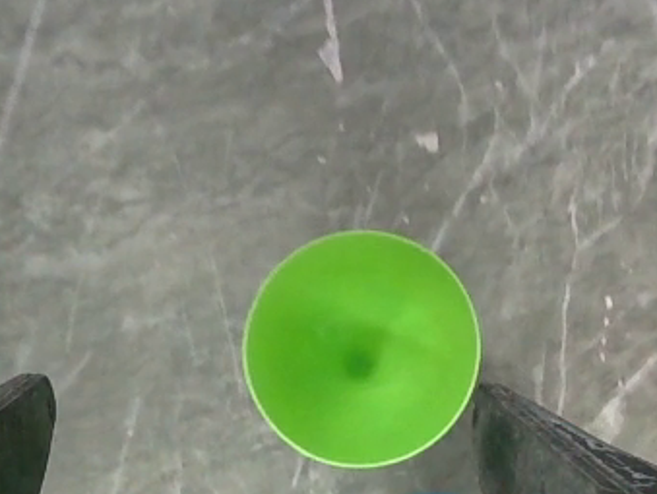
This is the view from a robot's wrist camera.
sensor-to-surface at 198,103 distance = 463 mm
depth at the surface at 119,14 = 477 mm
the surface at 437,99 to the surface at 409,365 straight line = 183 mm
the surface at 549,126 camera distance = 455 mm
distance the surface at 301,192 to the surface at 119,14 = 164 mm
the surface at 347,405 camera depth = 339 mm
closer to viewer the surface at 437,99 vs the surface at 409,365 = the surface at 409,365
